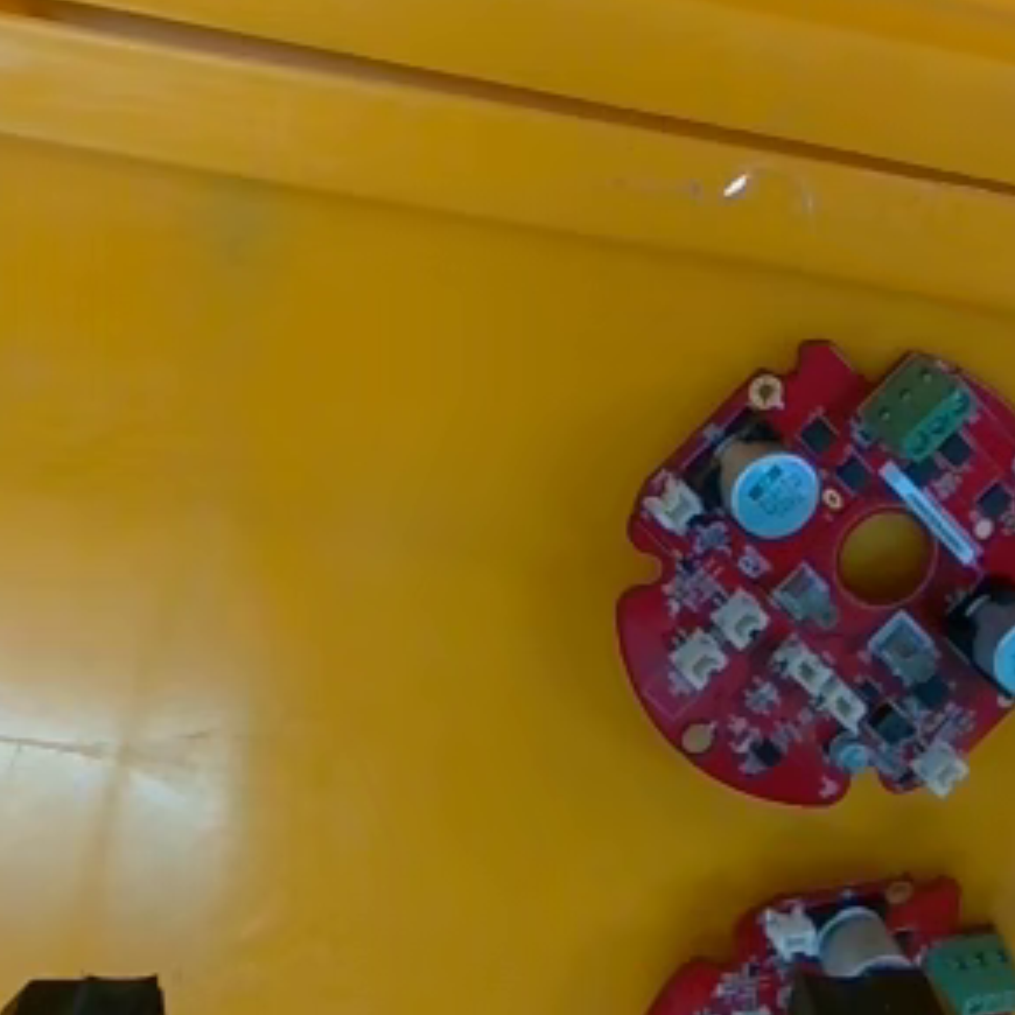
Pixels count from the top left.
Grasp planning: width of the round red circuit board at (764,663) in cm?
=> 8.9
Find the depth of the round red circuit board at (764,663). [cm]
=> 26.1
